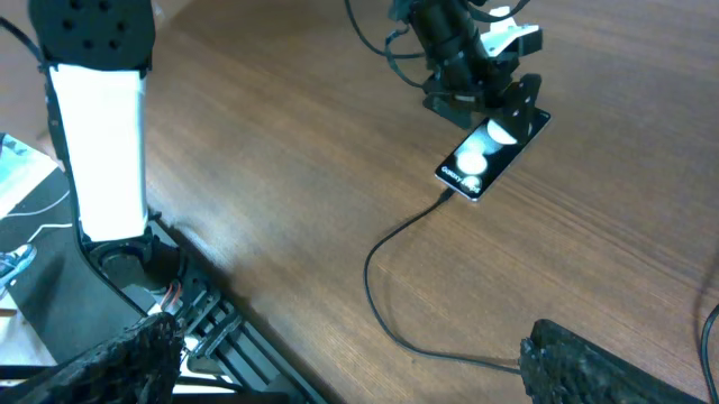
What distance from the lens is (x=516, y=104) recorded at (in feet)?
1.287

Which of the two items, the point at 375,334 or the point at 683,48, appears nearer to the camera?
the point at 375,334

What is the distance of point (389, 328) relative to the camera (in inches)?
16.66

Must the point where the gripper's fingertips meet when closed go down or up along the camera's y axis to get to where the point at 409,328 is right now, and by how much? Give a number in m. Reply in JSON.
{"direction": "down", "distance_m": 0.112}

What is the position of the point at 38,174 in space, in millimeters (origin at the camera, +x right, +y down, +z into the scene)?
(-619, -51, 704)

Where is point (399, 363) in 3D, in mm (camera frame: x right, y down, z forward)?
(48, 180, 404)

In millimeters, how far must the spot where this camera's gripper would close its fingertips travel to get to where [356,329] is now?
357

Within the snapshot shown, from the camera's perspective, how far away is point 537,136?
0.489 m

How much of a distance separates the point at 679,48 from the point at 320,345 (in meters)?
0.623

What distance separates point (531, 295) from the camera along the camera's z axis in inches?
15.81

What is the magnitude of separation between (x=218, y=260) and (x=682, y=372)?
541mm

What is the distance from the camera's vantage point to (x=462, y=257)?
44.0cm

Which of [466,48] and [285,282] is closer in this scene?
[466,48]

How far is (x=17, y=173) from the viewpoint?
0.724 metres

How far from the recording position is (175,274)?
1.570 feet

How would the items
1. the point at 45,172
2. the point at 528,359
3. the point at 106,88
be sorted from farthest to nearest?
the point at 45,172 → the point at 106,88 → the point at 528,359

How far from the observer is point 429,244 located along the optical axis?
0.457 meters

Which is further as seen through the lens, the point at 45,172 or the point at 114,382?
the point at 45,172

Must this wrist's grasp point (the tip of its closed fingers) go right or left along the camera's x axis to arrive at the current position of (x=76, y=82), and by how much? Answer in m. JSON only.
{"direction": "left", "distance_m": 0.188}

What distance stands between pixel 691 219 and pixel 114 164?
58.2 centimetres

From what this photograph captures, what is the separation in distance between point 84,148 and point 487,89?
378 mm

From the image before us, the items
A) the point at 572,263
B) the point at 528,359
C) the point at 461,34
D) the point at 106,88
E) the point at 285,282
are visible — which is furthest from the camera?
the point at 285,282

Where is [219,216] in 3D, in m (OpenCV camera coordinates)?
(-0.209, 0.023, 0.557)

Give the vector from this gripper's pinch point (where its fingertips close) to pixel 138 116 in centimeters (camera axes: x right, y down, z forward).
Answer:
(-17.1, -10.2, 19.0)

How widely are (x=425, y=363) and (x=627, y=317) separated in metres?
0.213

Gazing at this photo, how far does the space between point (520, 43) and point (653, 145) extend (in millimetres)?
213

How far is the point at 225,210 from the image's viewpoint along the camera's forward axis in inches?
22.00
